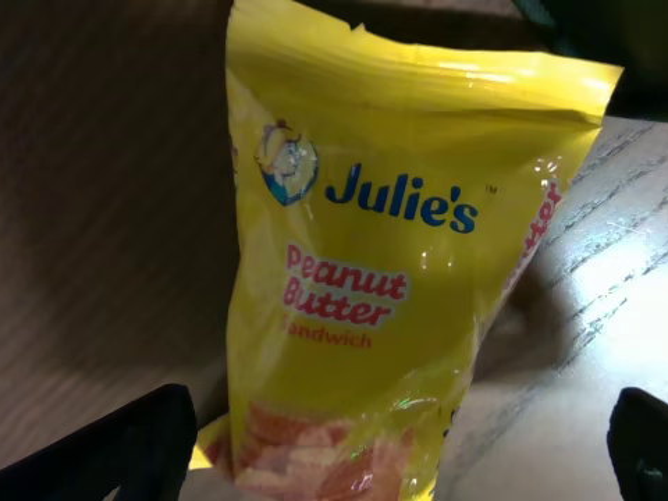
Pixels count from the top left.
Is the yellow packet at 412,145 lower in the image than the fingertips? No.
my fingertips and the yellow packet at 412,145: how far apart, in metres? The gap is 0.056 m.
